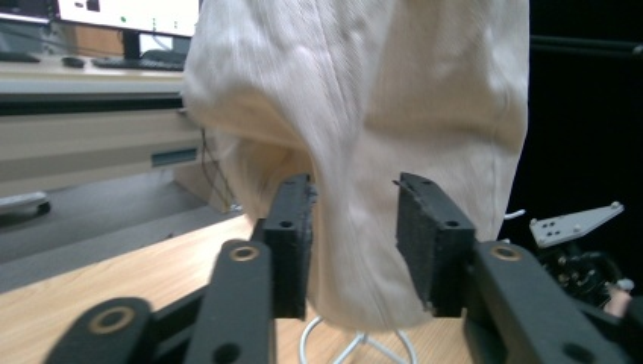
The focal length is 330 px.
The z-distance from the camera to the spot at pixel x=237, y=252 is 7.0cm.
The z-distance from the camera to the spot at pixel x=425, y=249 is 8.5cm.
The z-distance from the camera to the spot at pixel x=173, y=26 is 163.6cm.
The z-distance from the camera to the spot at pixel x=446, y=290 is 8.1cm.
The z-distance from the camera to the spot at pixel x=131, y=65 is 144.8cm.
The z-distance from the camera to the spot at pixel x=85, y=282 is 43.2cm.
